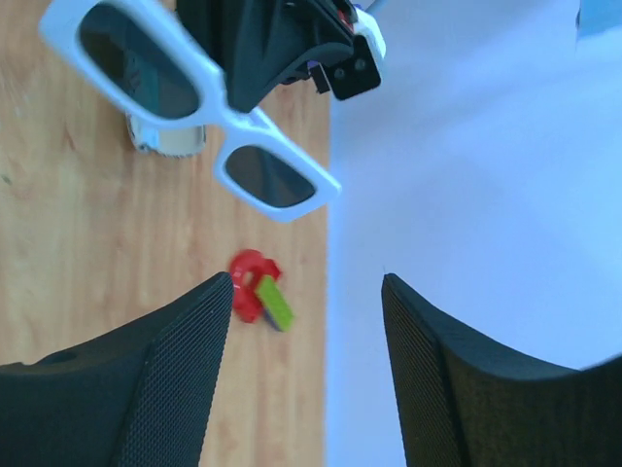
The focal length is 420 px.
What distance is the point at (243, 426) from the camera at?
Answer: 59.4 cm
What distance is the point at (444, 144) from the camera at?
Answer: 72.7 cm
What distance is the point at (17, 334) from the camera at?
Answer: 35.6 cm
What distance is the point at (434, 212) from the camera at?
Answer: 72.7 cm
